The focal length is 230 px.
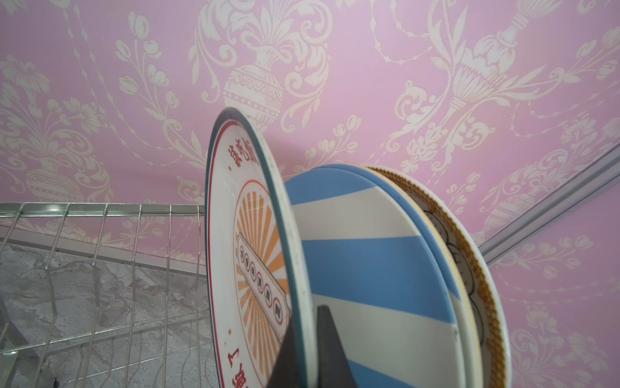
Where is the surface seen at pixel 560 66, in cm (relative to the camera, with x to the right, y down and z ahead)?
(34.8, -16.5, 31.8)

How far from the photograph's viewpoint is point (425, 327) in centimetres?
10.5

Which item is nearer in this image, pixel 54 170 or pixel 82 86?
pixel 82 86

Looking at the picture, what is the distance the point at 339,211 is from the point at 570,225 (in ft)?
1.877

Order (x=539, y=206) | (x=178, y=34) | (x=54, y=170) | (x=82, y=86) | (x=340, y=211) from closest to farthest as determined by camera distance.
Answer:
(x=340, y=211) < (x=178, y=34) < (x=82, y=86) < (x=54, y=170) < (x=539, y=206)

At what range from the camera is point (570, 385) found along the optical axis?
407 mm

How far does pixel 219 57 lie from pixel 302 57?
107 millimetres

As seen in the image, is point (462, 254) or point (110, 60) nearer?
point (462, 254)

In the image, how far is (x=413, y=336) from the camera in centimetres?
10.9

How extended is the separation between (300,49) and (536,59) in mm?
320

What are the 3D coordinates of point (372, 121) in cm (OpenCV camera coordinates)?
(9.6, -10.5, 35.3)

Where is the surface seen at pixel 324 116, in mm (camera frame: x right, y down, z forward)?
(21, -110, 344)

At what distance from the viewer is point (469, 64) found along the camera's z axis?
12.26 inches

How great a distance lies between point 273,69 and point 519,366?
698 millimetres

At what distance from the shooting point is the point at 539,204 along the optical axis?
0.477 m

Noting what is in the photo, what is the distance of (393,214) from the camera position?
0.420 feet

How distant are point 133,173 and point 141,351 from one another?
0.283 m

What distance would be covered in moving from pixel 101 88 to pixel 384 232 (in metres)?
0.399

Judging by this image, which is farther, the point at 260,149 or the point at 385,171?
the point at 385,171

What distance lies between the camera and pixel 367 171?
0.490 ft

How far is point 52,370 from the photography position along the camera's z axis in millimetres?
332

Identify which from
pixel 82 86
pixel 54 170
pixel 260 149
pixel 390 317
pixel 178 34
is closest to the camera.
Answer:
pixel 260 149

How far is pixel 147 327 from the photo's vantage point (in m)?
0.411
